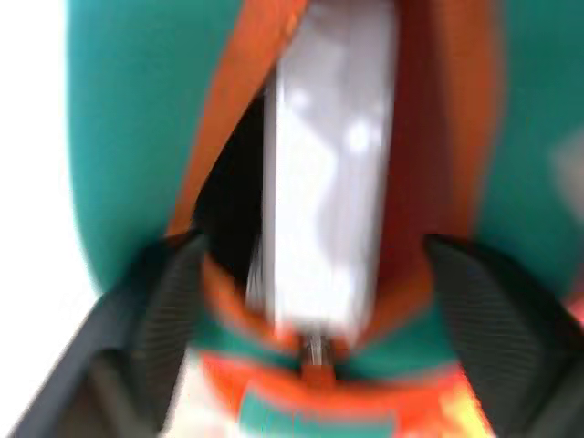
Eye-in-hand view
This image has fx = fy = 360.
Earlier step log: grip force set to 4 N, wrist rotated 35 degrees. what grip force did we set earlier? 4 N
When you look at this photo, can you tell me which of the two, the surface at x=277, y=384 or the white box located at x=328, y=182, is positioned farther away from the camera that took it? the surface at x=277, y=384
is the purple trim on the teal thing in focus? The trim on the teal thing is orange, not purple, and it's blurry.
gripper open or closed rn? It's open, with the two dark fingers well apart.
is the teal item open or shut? It's open, with a pale bar-shaped object showing in the gap.
